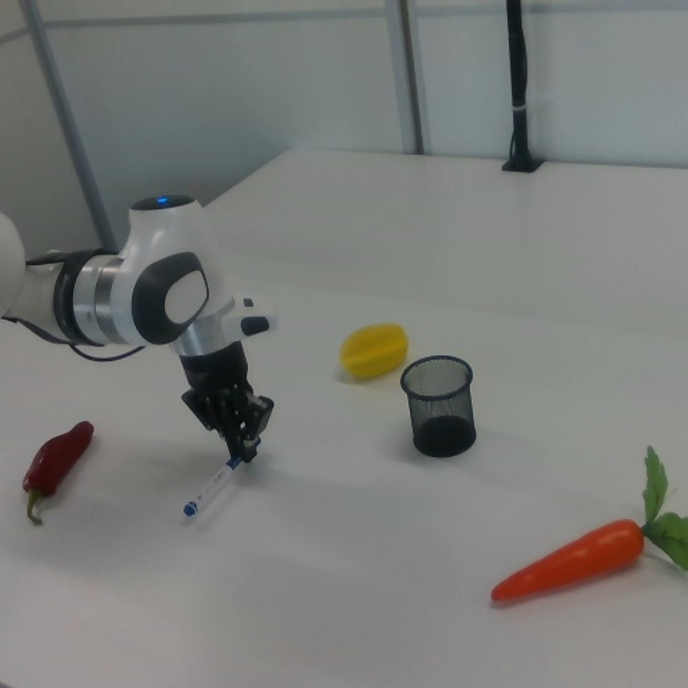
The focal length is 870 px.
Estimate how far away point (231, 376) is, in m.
1.038
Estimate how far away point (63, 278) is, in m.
0.905
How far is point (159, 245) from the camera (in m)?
0.910
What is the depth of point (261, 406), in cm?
105.5
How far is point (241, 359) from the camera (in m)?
1.049
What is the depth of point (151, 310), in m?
0.879
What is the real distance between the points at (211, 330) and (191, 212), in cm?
13.7
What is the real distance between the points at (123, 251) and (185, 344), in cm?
14.1
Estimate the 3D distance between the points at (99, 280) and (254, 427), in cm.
27.8
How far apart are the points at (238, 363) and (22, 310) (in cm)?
25.8
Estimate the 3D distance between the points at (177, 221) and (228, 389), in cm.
22.7
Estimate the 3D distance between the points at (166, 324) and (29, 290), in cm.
14.0
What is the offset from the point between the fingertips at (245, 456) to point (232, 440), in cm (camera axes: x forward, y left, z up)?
-1.3, 1.4, 2.2
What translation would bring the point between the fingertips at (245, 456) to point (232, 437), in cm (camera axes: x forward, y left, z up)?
-1.3, 1.4, 2.6
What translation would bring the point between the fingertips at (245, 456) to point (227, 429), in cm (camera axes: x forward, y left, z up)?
-2.1, 2.0, 3.8
